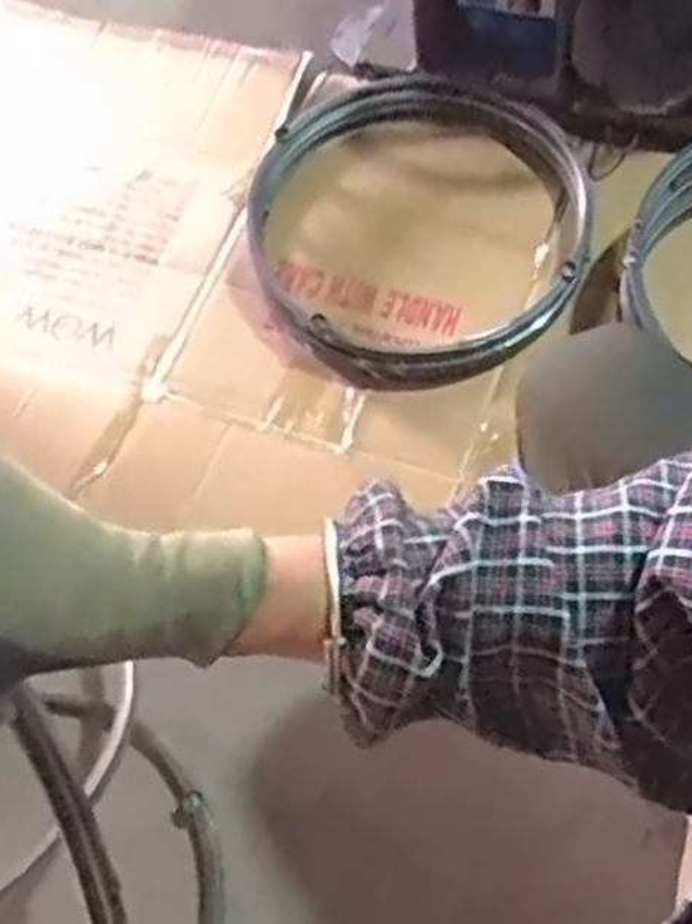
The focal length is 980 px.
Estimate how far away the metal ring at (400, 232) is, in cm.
115.8
